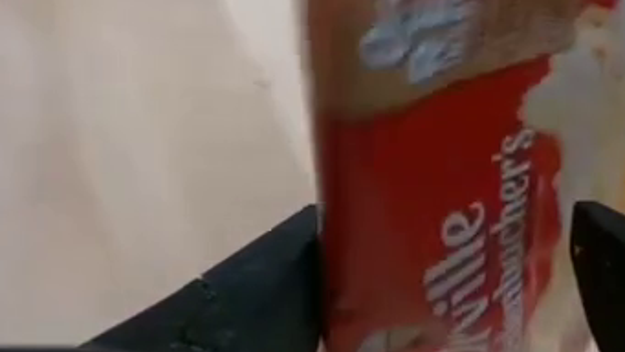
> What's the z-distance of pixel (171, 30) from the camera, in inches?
~10.5 in
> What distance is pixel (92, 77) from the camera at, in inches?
~9.3 in
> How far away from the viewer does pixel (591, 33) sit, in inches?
~3.3 in
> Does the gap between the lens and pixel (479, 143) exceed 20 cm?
nope
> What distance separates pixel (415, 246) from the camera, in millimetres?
~89 mm
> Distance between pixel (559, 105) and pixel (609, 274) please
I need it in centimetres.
~2.7 cm
